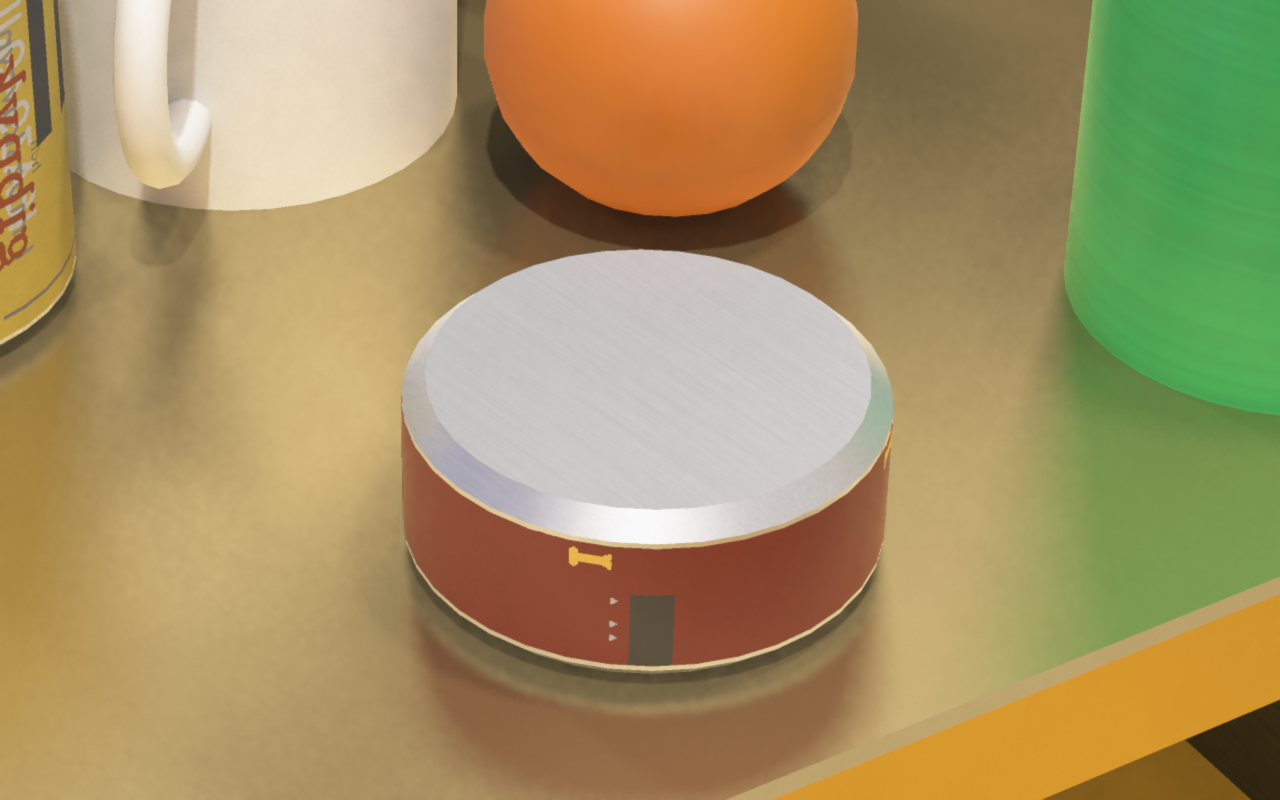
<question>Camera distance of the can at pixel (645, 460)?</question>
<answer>656 millimetres.</answer>
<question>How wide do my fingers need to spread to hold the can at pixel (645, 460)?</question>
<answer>It measures about 83 millimetres.</answer>
